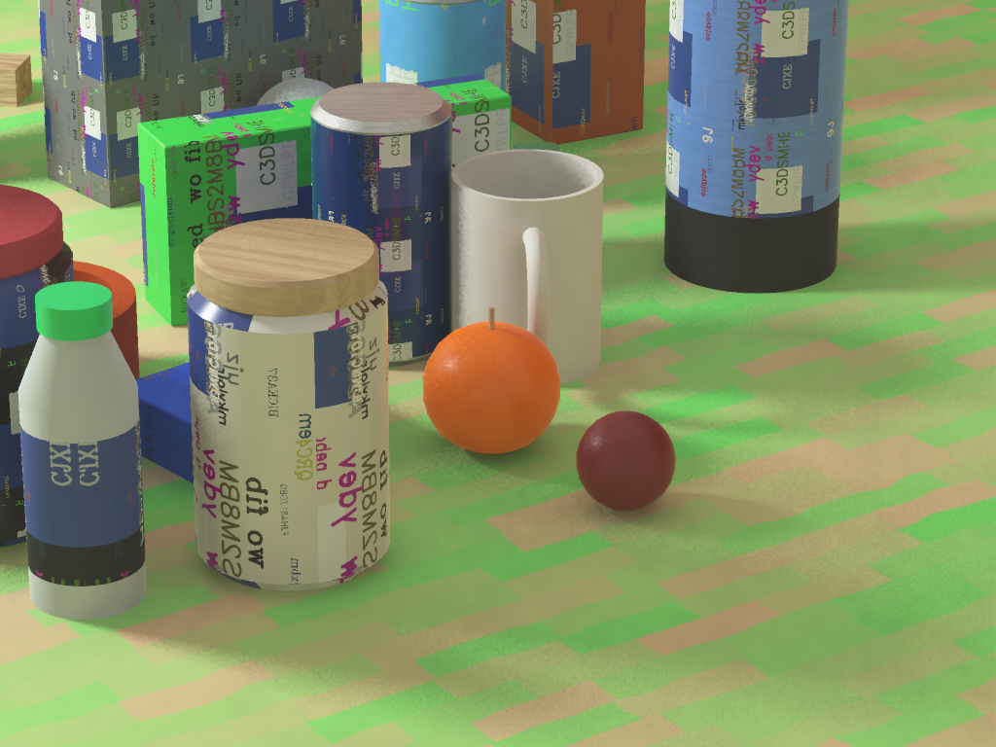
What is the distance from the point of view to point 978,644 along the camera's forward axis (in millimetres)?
1335

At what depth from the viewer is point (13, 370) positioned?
1.378m

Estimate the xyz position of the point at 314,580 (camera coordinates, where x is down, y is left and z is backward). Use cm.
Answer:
(8.4, 7.5, -136.8)

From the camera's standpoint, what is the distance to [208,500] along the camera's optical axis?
1370mm

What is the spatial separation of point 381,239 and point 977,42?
24.33 inches

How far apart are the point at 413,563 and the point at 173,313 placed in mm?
283

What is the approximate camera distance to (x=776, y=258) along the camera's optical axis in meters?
1.669

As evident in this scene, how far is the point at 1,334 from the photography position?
4.492ft

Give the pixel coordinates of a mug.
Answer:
(531, 249)

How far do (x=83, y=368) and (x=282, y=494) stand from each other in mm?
98

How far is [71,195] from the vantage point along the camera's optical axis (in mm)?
1800

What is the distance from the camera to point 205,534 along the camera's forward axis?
1.380 meters

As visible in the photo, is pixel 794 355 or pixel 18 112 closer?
pixel 794 355

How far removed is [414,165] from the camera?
1.549 metres

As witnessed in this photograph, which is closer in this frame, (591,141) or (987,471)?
(987,471)

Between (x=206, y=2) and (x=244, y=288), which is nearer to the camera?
(x=244, y=288)

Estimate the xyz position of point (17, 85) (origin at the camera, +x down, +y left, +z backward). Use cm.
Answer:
(-16.6, 27.6, -193.0)

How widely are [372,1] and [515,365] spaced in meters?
0.701

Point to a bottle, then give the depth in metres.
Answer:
(81, 460), 1.324 metres
